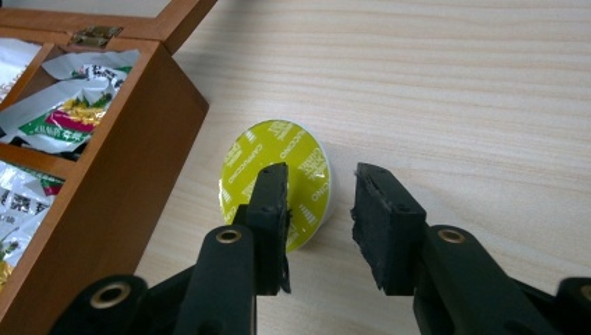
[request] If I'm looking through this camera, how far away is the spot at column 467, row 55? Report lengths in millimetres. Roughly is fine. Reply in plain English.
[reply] As far as I can tell, the spot at column 467, row 55 is 164 mm from the camera.
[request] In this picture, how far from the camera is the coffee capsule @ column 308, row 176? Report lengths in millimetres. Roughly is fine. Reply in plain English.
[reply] Looking through the camera, the coffee capsule @ column 308, row 176 is about 95 mm away.
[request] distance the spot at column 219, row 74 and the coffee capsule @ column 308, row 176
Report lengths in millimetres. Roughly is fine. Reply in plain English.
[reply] The estimated distance from the coffee capsule @ column 308, row 176 to the spot at column 219, row 74 is 130 mm.
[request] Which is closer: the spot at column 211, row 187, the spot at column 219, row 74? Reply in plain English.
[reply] In this photo, of the spot at column 211, row 187 and the spot at column 219, row 74, the one closer to the camera is the spot at column 211, row 187.
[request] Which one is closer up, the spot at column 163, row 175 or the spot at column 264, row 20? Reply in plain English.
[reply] Looking at the spot at column 163, row 175 and the spot at column 264, row 20, the camera sits closer to the spot at column 163, row 175.
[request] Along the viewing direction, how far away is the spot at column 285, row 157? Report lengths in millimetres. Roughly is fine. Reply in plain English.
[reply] From the viewpoint of this photo, the spot at column 285, row 157 is 99 mm away.
